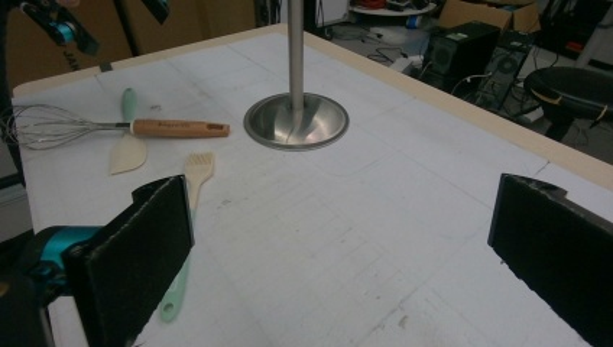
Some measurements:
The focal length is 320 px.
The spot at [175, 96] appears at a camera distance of 494 mm.
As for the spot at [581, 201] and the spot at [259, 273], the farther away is the spot at [581, 201].
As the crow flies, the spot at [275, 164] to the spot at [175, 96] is 236 mm.
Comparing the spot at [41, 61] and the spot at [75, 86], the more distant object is the spot at [41, 61].
